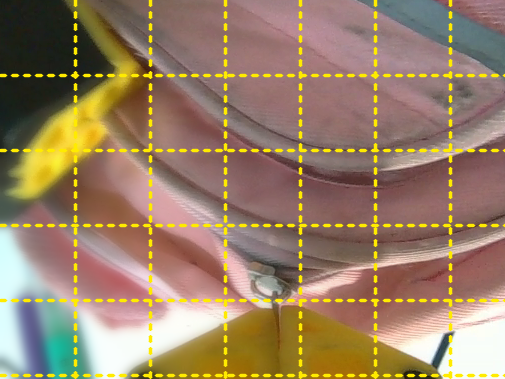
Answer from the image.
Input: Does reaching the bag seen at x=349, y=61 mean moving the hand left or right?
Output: Right, I think.
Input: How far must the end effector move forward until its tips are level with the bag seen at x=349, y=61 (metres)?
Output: 0.058 meters along the approach axis.
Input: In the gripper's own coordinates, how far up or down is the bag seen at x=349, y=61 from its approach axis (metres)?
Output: Nudge it 0.052 meters up.
